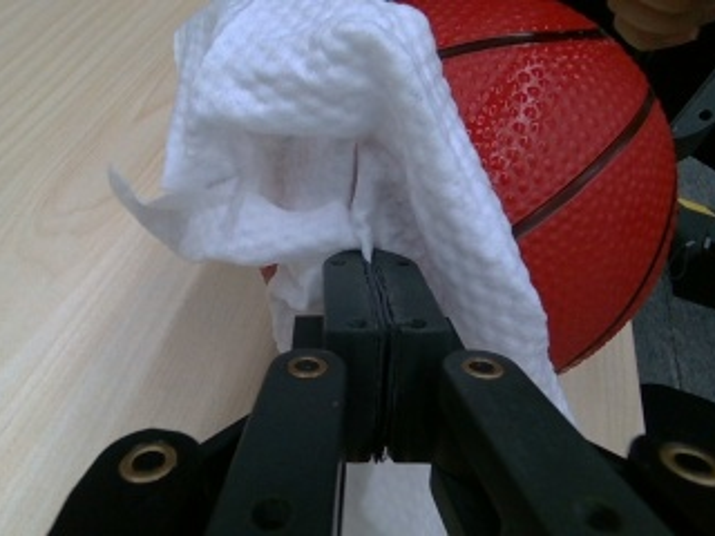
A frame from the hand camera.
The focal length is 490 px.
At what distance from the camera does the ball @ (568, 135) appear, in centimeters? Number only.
13.3
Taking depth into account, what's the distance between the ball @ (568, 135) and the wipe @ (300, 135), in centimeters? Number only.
7.5
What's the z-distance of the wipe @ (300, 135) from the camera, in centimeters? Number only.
10.4
